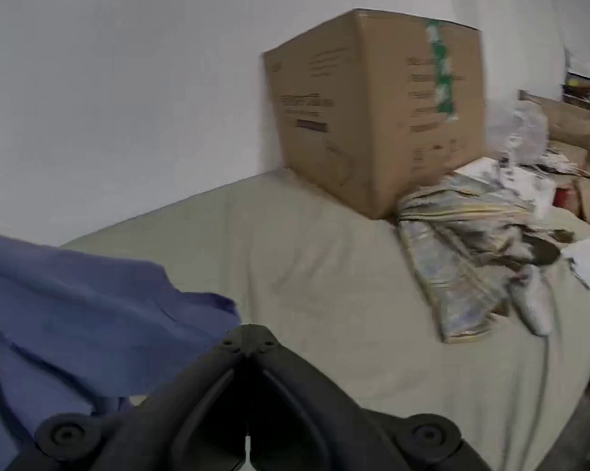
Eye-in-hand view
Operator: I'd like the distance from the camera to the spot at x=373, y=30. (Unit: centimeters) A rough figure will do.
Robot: 43 cm.
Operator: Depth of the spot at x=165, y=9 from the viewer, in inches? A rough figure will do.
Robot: 25 in.
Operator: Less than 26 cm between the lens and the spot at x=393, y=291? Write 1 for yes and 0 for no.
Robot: 0
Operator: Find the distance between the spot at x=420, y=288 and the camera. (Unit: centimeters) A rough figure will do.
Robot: 44 cm.
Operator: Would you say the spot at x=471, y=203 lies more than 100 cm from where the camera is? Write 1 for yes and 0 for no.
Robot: 0
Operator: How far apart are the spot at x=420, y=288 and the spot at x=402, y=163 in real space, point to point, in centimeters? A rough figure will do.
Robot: 32 cm.
